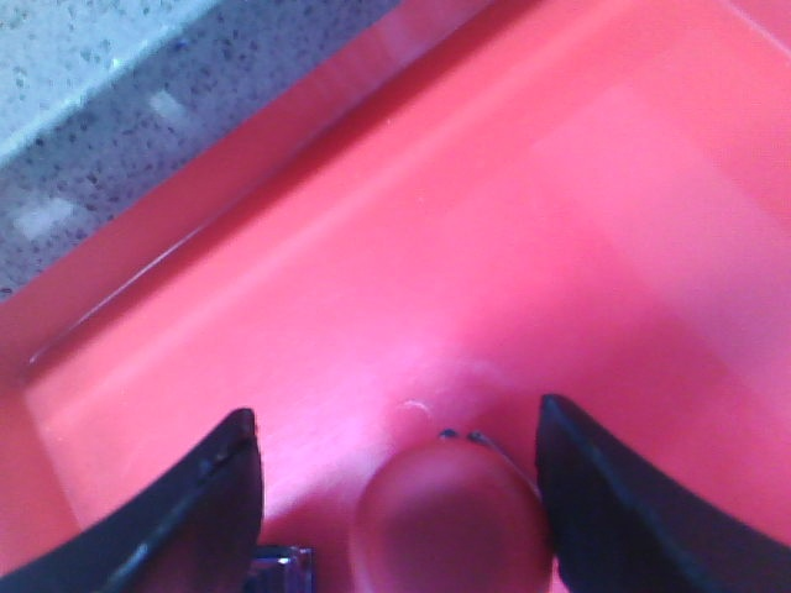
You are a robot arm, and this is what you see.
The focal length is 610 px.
how far do I still have to push forward to be even with the red tray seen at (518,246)
[1] 9.4 cm [2] 28.0 cm [3] 16.2 cm
1
How much space is there between your fingertips and the red button?
[1] 2.7 cm [2] 1.7 cm
2
in gripper frame, up/down to the red tray in cm?
1.2 cm up
